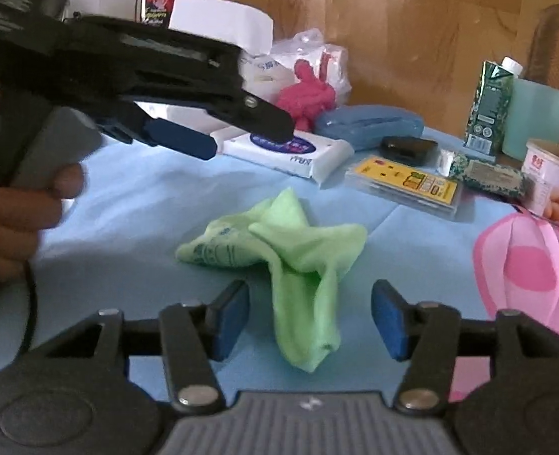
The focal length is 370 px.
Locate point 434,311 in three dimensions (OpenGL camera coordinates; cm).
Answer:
(3.8, -2.1, -8.5)

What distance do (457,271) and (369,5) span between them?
1.440ft

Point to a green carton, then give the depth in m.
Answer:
(490, 108), 0.363 m

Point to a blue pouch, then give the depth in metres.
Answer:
(367, 121), 0.324 metres

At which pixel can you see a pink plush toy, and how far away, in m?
(306,99), 0.318 m

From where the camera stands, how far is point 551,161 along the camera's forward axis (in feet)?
0.720

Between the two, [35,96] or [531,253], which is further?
[531,253]

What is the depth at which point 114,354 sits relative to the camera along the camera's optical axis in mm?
70

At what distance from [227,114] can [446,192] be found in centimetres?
16.0

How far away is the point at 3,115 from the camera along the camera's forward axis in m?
0.118

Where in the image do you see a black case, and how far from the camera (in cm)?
(407, 148), 29.9 cm

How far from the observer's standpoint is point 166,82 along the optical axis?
135mm

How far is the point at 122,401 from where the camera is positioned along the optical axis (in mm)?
55

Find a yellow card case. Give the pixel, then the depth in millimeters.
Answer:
(405, 184), 240 millimeters

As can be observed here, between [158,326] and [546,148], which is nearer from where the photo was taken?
[158,326]

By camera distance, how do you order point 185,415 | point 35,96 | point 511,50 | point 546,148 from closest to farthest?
point 185,415 < point 35,96 < point 546,148 < point 511,50

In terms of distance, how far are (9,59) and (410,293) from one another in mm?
199

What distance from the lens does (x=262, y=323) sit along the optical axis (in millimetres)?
133

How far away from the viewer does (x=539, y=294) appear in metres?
0.157

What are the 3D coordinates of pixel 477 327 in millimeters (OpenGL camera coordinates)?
(46, -25, -77)

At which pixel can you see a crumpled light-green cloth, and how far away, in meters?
[297, 263], 0.139 meters

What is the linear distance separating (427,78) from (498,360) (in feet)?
1.589

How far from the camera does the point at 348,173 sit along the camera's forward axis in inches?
9.89
